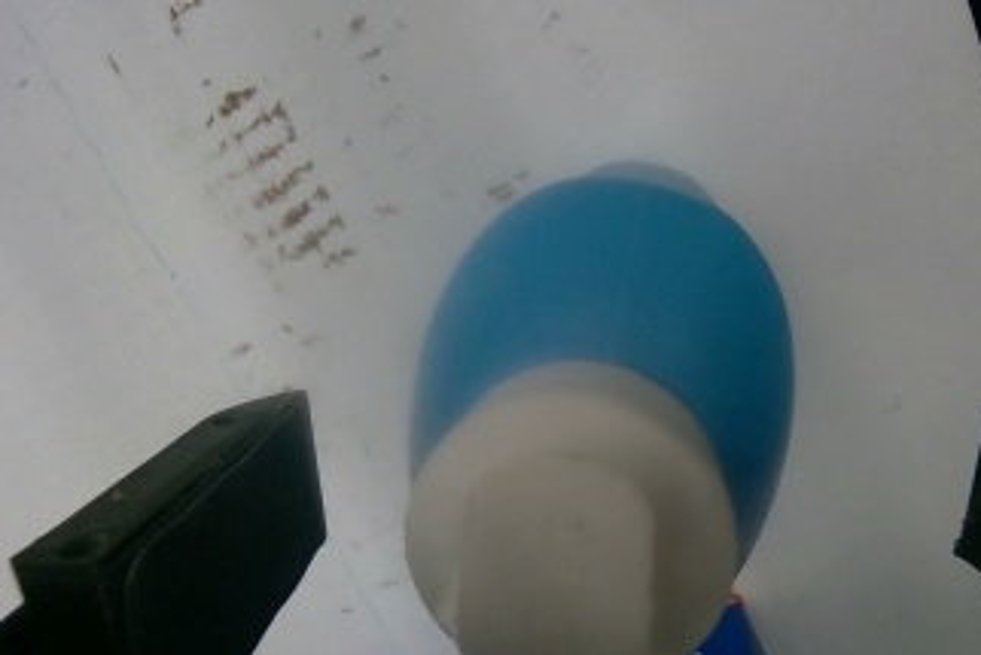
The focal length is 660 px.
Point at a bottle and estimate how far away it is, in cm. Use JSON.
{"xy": [601, 418], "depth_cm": 6.0}
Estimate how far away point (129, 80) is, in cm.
24.3
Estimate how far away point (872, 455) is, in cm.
25.0
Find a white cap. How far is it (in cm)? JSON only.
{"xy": [571, 513], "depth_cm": 5.6}
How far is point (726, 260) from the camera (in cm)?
8.6
